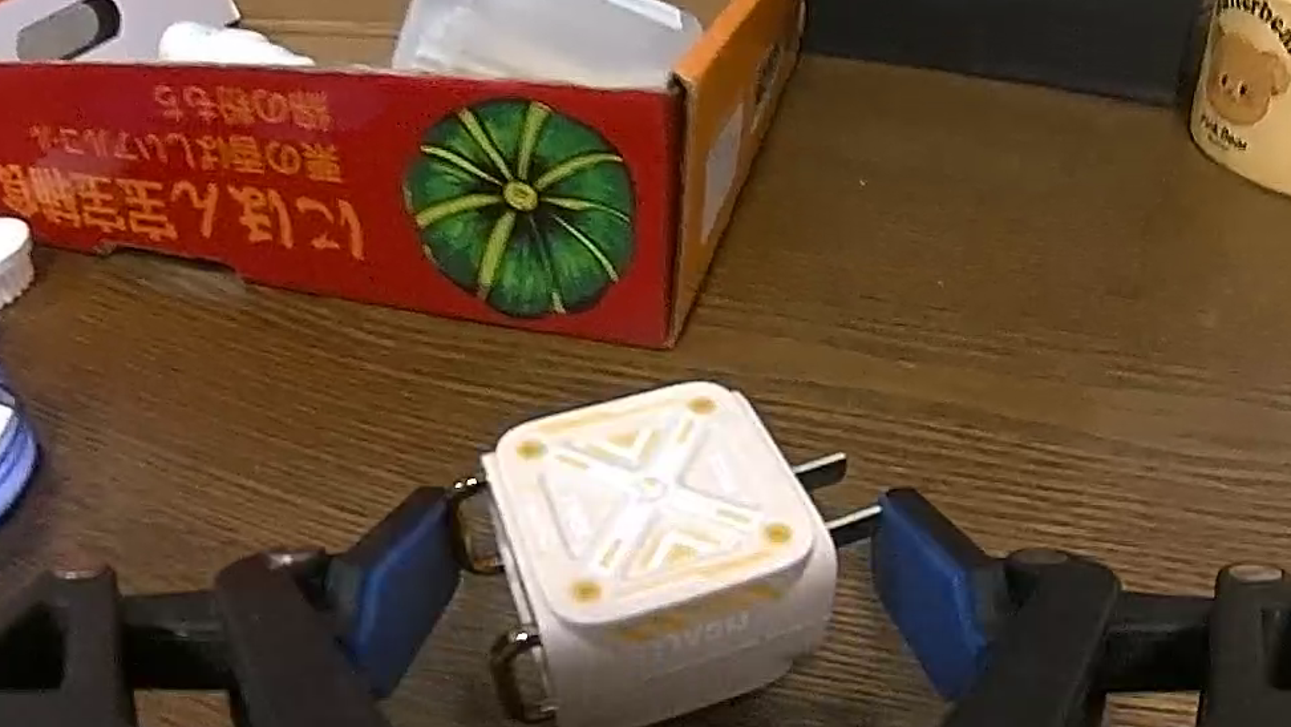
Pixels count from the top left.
Question: Width of the white cube charger at column 668, row 558 greater than 2.3cm? True or false?
Answer: True

Question: Please report the distance between the lens and the white cube charger at column 668, row 558. I need it in centimetres. Number only.
Answer: 11.8

